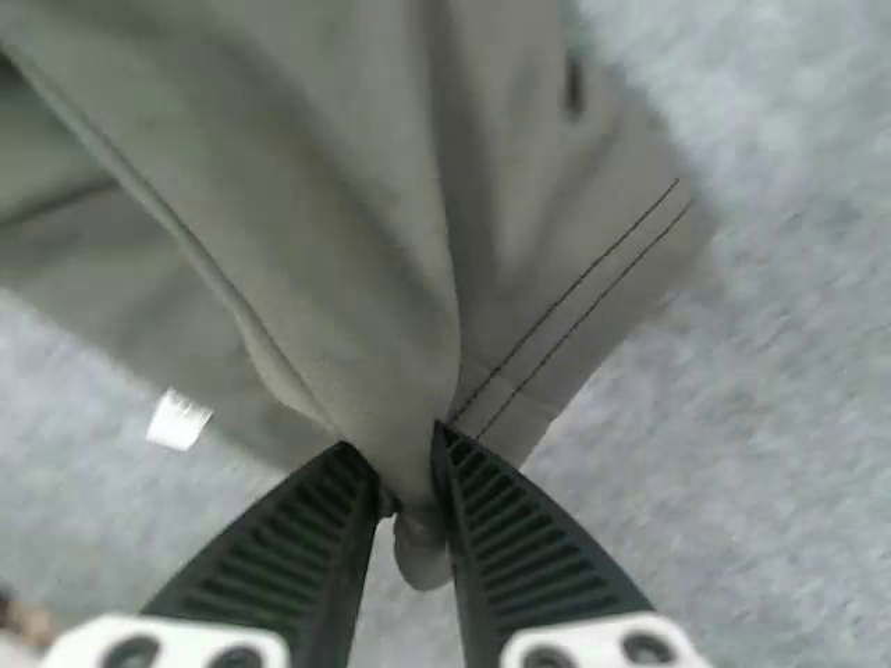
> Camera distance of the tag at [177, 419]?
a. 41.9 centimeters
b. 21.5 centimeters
b
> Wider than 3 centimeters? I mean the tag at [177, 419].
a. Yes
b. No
b
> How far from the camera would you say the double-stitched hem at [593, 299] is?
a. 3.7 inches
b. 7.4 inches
b
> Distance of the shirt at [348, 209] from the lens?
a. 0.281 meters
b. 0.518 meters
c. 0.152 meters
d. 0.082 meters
c
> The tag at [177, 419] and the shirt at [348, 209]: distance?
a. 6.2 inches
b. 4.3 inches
b
